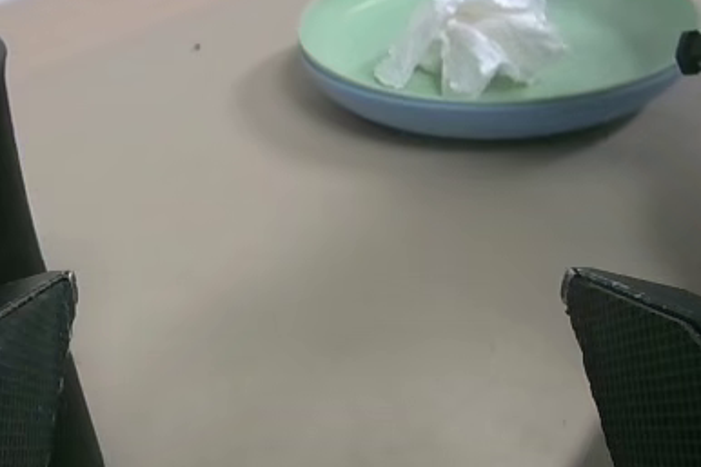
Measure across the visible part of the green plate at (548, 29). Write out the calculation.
Real span ~ 17.6 cm
Opposite edges: (300, 29), (694, 29)
Span in pixels = 694 - 300 = 394 px
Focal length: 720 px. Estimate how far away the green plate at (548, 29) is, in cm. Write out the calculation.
Distance = focal length * real span / span in pixels = 720 * 17.6 / 394 = 32.2 cm
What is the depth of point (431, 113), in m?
0.28
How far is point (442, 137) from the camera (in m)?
0.31
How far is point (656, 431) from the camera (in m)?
0.08
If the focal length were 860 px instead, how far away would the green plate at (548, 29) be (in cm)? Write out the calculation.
Distance = focal length * real span / span in pixels = 860 * 17.6 / 394 = 38.4 cm
